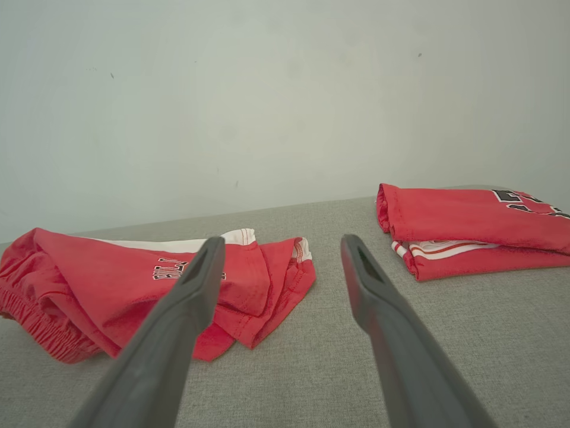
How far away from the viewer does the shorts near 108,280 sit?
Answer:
~22.1 cm
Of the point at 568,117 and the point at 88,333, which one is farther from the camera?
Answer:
The point at 568,117
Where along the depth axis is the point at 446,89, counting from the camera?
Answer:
~55.0 cm
